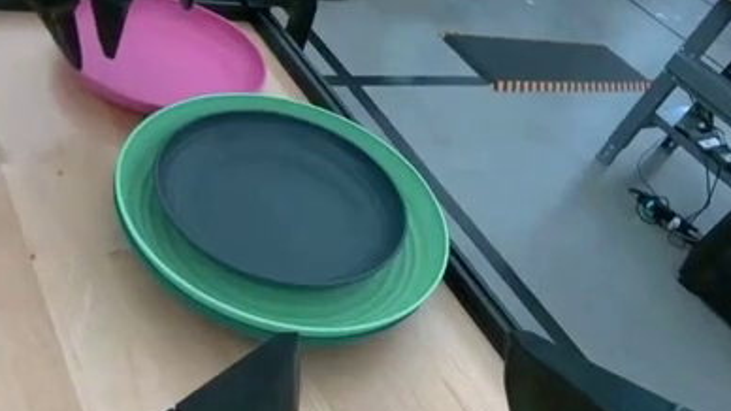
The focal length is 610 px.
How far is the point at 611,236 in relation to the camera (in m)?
2.383

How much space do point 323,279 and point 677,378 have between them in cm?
185.2

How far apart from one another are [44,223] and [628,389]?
41.5 cm

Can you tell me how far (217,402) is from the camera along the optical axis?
2.89 inches

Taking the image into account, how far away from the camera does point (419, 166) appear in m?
2.248

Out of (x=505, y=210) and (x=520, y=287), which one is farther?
(x=505, y=210)

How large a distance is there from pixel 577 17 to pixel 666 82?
163.5cm

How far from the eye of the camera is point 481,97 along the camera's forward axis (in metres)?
2.846

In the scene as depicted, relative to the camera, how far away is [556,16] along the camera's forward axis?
3.988 m

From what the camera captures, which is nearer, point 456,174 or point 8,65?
point 8,65

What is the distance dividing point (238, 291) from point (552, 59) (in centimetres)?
334.3

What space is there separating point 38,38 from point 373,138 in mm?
320

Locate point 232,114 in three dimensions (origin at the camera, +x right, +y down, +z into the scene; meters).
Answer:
(-0.112, -0.076, 0.516)

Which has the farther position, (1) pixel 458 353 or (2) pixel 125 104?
(2) pixel 125 104

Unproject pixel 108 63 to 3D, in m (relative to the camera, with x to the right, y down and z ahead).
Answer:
(-0.235, -0.129, 0.555)

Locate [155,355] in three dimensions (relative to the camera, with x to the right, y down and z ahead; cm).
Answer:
(-13.1, 9.3, 36.7)

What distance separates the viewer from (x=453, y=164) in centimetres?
234.4

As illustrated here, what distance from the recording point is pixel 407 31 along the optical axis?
9.922 feet

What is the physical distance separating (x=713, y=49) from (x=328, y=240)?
2.828 meters

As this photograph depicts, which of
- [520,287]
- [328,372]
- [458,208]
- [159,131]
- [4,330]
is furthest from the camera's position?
[458,208]

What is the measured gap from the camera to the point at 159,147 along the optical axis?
452mm

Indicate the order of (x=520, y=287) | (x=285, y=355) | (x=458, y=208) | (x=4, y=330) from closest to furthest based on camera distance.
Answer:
1. (x=285, y=355)
2. (x=4, y=330)
3. (x=520, y=287)
4. (x=458, y=208)

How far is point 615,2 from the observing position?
467.0 cm
